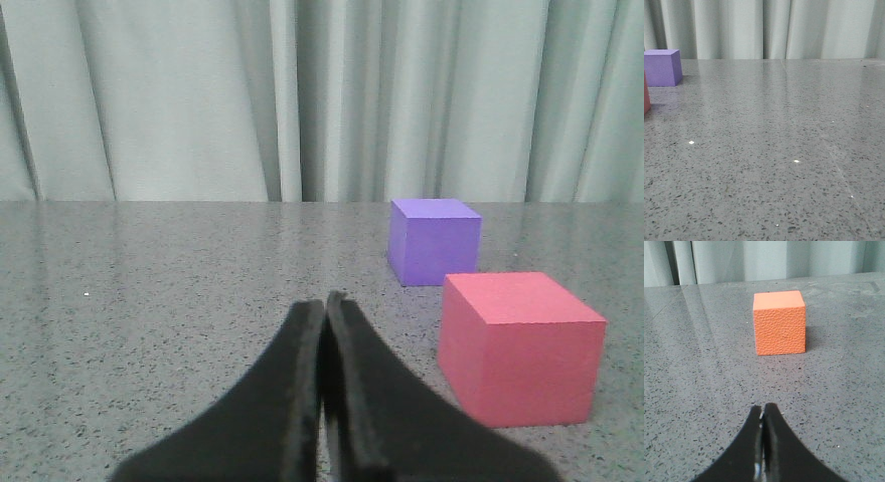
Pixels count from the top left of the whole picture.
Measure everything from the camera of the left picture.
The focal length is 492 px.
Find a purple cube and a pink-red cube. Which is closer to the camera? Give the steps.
Purple cube: at (434, 239), depth ≈ 39.8 cm
Pink-red cube: at (517, 345), depth ≈ 23.6 cm
Depths: 23.6 < 39.8
Closer to the camera: pink-red cube
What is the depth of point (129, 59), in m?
0.601
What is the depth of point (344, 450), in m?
0.077
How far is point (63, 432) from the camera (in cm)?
24.1
